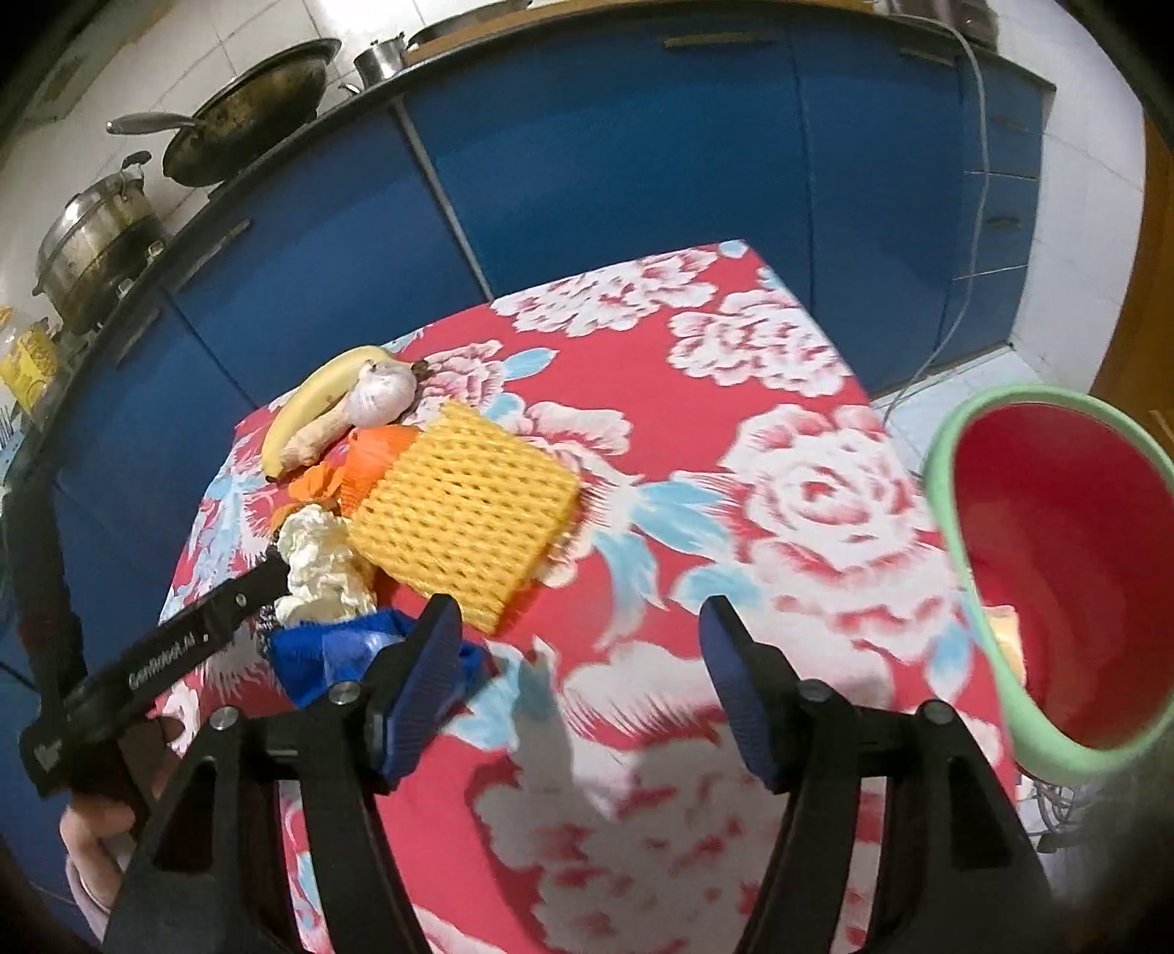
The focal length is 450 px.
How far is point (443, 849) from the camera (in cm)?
12.3
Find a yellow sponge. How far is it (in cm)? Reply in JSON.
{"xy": [470, 505], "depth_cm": 18.1}
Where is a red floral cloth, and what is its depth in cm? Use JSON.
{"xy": [588, 806], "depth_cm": 12.5}
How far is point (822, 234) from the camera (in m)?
0.519
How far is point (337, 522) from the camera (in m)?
0.176
